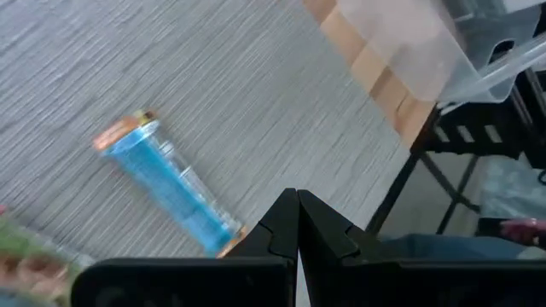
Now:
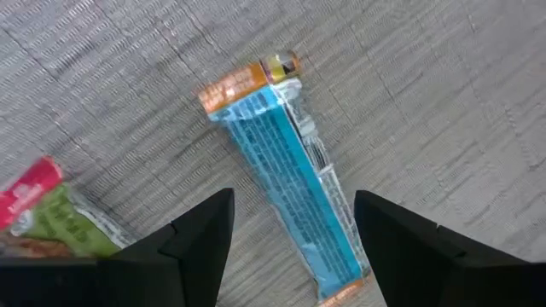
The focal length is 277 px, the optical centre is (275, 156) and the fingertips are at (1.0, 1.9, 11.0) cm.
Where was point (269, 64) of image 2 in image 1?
[136, 115]
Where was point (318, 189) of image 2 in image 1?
[184, 183]
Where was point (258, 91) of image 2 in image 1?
[132, 132]
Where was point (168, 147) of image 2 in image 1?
[77, 178]
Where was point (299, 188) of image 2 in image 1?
[171, 184]
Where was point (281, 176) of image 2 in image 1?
[156, 181]
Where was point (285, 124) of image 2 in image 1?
[150, 149]
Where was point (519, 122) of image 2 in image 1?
[313, 121]
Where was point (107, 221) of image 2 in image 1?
[40, 234]
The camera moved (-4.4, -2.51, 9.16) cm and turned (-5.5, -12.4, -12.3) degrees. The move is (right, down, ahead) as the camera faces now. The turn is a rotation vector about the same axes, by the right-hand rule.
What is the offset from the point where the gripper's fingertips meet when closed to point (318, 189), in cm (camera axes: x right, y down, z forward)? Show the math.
In image 1: (184, 183)
Lens distortion: small
Without the rotation = (184, 183) rotated by (5.5, 12.4, 12.3) degrees = (246, 143)
Disparity in x = 246 − 318 = -72 px
Pixels from centre = 246 − 275 = -29 px
Depth = (focal length × move right − pixels from centre × move ahead) ÷ disparity = (277 × (-4.4) − (-29) × 9.16) ÷ (-72) = (-1218.8 − (-265.64)) ÷ (-72) = -953.16 ÷ (-72) = 13.2 cm
Right of the camera = (x − centre x) × depth ÷ focal length = (318 − 275) × 13.2 ÷ 277 = 2.0 cm
Down from the camera = (y − centre y) × depth ÷ focal length = (189 − 156) × 13.2 ÷ 277 = 1.6 cm
From the fingertips = (right, down, depth) − fingertips = (2.0, 1.6, 13.2) − (1.0, 1.9, 11.0) = (1.0, -0.3, 2.2) cm
Between the fingers? no
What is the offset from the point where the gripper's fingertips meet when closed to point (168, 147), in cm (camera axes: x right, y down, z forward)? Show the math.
In image 1: (77, 178)
Lens distortion: small
Without the rotation = (77, 178) rotated by (5.5, 12.4, 12.3) degrees = (158, 119)
Disparity in y = 119 − 147 = -28 px
Pixels from centre = 119 − 156 = -37 px
Depth = (focal length × move down − pixels from centre × move ahead) ÷ disparity = (277 × (-2.51) − (-37) × 9.16) ÷ (-28) = (-695.27 − (-338.92)) ÷ (-28) = -356.35 ÷ (-28) = 12.7 cm
Right of the camera = (x − centre x) × depth ÷ focal length = (168 − 275) × 12.7 ÷ 277 = -4.9 cm
Down from the camera = (y − centre y) × depth ÷ focal length = (147 − 156) × 12.7 ÷ 277 = -0.4 cm
From the fingertips = (right, down, depth) − fingertips = (-4.9, -0.4, 12.7) − (1.0, 1.9, 11.0) = (-5.9, -2.3, 1.7) cm
Between the fingers? no
